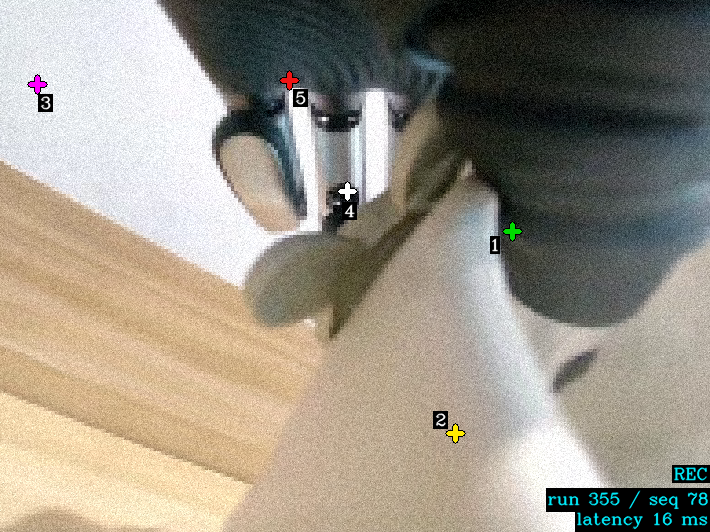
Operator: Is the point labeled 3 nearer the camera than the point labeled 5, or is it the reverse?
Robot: The point labeled 5
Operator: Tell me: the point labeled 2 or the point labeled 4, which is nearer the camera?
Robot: The point labeled 2
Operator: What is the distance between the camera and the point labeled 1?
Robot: Approx. 6.1 cm
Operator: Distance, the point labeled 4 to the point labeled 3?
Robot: Approx. 14.0 cm
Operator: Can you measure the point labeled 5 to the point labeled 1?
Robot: Approx. 5.0 cm
